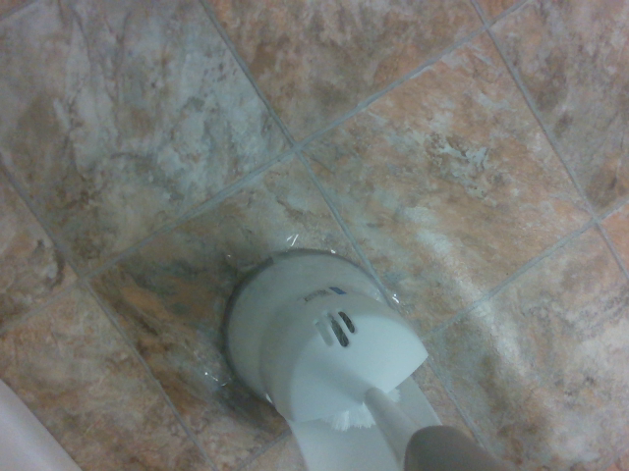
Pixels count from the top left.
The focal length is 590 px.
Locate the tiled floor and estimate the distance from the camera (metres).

<441, 167>, 0.510 m

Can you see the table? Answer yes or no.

no

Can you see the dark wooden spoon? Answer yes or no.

no

